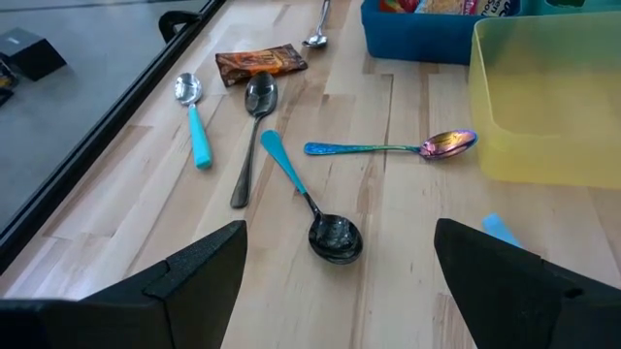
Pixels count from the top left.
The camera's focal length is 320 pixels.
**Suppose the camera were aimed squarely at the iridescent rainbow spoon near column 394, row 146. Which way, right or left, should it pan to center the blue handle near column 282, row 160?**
left

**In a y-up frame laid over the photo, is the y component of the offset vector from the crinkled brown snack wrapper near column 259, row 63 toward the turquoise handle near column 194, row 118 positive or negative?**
negative

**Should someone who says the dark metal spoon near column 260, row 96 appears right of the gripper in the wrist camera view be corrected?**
yes

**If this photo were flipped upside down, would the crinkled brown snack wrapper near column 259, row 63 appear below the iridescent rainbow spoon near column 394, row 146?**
yes

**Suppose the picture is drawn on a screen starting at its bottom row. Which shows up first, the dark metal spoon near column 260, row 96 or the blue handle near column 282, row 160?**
the blue handle

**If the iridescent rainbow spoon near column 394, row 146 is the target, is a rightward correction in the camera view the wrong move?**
no

